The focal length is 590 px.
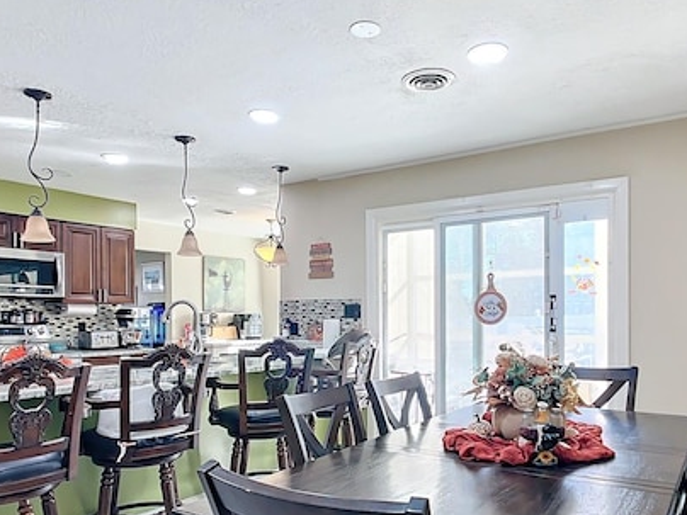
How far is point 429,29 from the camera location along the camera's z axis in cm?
250

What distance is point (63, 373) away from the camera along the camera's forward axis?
225 cm

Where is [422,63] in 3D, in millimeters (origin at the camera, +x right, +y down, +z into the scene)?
(374, -896, 2833)

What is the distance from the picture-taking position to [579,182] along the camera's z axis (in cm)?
385

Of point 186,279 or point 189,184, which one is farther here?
point 186,279

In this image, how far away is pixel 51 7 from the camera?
239 cm

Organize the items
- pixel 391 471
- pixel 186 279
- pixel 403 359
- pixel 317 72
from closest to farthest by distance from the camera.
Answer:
pixel 391 471
pixel 317 72
pixel 403 359
pixel 186 279

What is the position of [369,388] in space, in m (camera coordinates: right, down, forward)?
(0.11, 0.53, 2.36)

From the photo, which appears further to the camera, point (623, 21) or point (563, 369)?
point (623, 21)

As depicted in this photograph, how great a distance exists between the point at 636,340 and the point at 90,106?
138 inches

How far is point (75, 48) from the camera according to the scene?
2.74m

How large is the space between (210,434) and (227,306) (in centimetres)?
548

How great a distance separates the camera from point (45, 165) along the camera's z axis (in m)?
4.88

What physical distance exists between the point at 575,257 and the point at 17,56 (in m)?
3.30

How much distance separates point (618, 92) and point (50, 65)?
284 cm

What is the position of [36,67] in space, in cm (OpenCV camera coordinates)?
(-144, -88, 295)

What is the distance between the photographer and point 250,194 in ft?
19.9

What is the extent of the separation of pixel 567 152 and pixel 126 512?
3484 mm

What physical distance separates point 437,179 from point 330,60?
6.36ft

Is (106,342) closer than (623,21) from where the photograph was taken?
No

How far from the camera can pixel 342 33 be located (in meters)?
2.55

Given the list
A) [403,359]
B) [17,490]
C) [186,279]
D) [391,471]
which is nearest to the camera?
[391,471]

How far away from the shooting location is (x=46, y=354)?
2.28 metres
